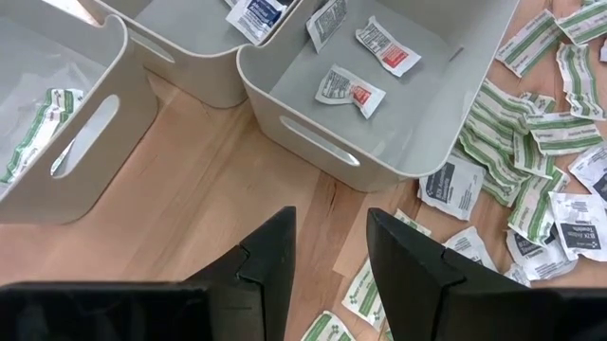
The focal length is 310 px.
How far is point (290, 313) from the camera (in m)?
0.216
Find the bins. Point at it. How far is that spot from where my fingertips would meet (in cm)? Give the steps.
Where the fingertips would meet: pixel (334, 226), depth ≈ 11.0 cm
Bins: pixel (398, 113), depth ≈ 26.9 cm
Forward = object depth - fingertip depth = 26.9 - 11.0 = 15.9 cm
Right of the fingertips ≈ 7.2 cm
Down from the fingertips ≈ -7.2 cm
Straight-line distance = √(forward² + right² + down²) = √(15.9² + 7.2² + (-7.2)²) = 18.9 cm
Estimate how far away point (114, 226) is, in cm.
22.1
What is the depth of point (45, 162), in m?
0.158
